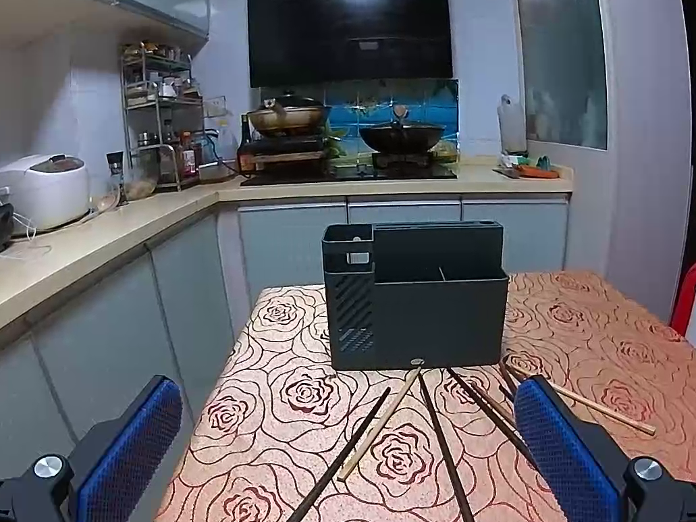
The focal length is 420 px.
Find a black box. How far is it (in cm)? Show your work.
Location: (411, 291)
Endpoints: (326, 298), (506, 293)
Size in pixels = sqrt((506 - 326)**2 + (298 - 293)**2) = 180 px
Real size ~ 20.7 cm
Depth = focal length * real size / size in pixels = 420 * 20.7 / 180 = 48.3 cm
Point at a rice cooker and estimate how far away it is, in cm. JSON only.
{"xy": [47, 190], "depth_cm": 89.4}
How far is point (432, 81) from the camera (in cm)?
167.5
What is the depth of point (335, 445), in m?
0.37
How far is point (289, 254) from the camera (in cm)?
139.3
